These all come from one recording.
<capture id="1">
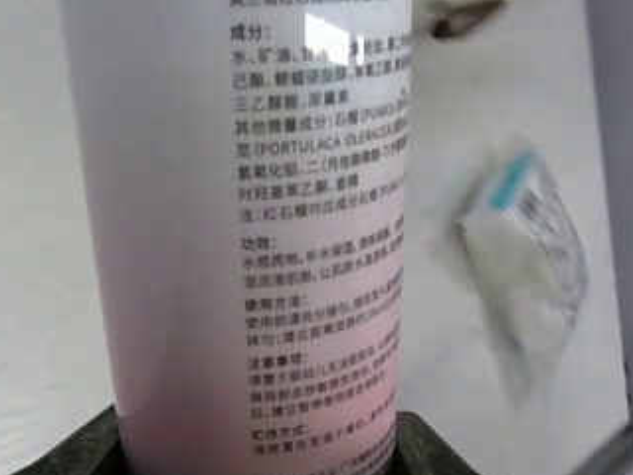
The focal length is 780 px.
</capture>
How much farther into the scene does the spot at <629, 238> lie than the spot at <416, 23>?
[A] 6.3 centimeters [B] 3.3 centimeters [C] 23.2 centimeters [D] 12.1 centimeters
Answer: [C] 23.2 centimeters
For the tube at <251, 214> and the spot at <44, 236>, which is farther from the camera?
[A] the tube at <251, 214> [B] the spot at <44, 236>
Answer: [B] the spot at <44, 236>
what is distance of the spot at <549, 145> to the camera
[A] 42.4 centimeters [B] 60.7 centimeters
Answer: [B] 60.7 centimeters
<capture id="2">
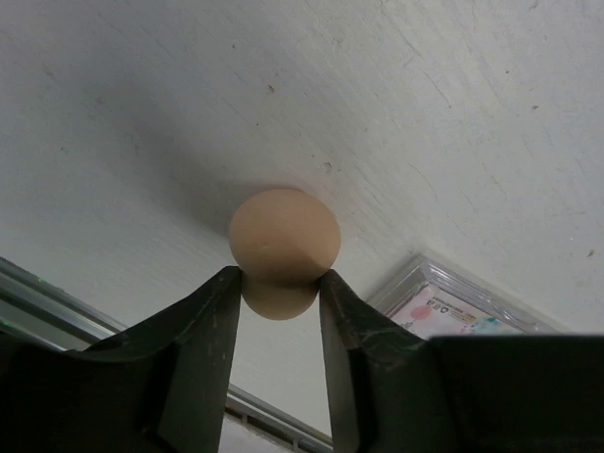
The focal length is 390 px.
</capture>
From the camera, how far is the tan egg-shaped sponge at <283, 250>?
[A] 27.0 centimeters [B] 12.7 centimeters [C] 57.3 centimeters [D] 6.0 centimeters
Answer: [B] 12.7 centimeters
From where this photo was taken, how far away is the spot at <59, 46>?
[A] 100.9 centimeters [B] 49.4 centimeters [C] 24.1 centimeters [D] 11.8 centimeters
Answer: [D] 11.8 centimeters
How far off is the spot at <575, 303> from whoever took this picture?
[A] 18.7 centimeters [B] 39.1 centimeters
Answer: [A] 18.7 centimeters
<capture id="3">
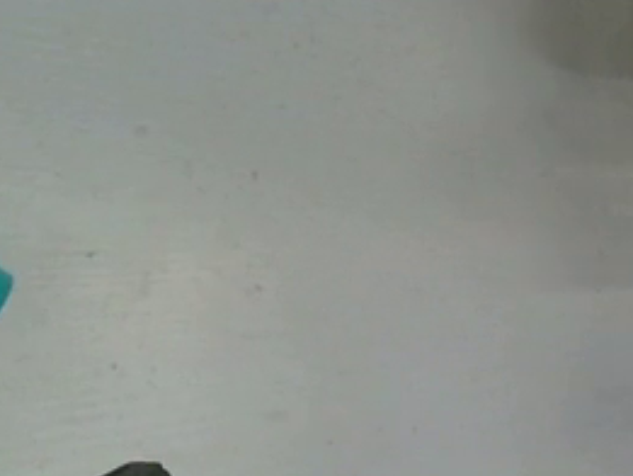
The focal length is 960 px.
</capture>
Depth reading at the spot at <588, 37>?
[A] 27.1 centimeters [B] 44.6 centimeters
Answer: [B] 44.6 centimeters
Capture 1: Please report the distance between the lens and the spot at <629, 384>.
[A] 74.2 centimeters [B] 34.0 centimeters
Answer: [A] 74.2 centimeters
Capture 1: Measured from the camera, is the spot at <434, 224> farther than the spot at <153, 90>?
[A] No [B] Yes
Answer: [B] Yes
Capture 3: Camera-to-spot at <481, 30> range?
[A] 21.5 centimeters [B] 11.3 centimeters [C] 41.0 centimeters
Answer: [C] 41.0 centimeters
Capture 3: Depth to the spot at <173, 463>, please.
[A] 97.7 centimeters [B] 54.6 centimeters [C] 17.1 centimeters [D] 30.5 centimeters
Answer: [D] 30.5 centimeters
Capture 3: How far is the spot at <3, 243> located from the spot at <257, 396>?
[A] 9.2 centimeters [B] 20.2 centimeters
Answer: [A] 9.2 centimeters
